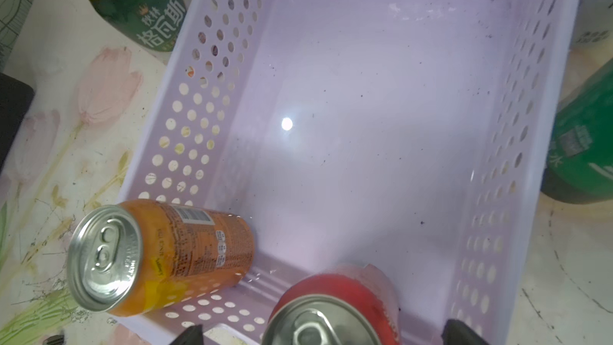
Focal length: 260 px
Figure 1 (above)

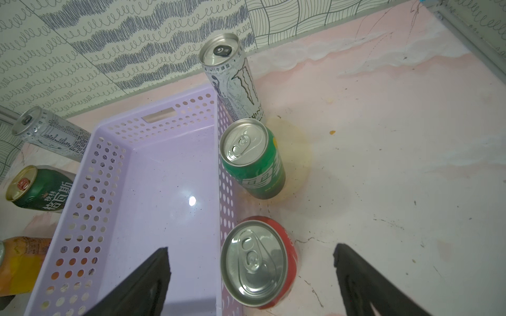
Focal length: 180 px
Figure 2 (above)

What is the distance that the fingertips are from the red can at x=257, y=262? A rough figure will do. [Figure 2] 5 cm.
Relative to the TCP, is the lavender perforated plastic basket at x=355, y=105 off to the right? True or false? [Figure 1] True.
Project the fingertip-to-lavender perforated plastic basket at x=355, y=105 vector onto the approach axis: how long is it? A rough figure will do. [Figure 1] 19 cm.
